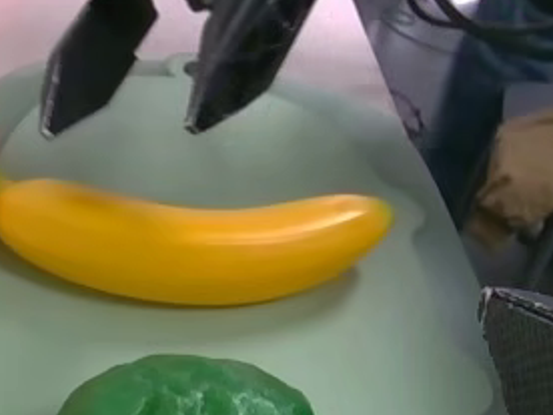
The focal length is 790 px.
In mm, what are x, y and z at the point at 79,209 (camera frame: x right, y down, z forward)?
(-67, 1, 261)

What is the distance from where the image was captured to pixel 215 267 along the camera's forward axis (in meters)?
0.265

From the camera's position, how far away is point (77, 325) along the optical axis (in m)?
0.246

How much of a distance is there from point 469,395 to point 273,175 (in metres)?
0.130

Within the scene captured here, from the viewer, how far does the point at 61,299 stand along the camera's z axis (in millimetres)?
253

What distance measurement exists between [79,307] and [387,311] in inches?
4.33

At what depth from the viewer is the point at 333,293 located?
0.291m

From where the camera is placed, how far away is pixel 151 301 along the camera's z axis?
0.264 m

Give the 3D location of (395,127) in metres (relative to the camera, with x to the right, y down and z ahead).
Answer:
(0.059, -0.040, 0.415)

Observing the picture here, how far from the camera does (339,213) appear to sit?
292 millimetres

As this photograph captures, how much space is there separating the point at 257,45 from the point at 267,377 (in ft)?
0.324

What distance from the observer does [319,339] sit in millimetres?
269

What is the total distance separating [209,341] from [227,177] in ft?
0.328

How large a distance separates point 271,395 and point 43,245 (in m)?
0.111

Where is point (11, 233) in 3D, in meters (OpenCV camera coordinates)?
(-0.090, 0.009, 0.259)

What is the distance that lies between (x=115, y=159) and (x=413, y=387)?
0.503 ft

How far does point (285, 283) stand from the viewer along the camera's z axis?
10.98 inches

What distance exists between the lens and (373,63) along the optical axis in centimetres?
49.0
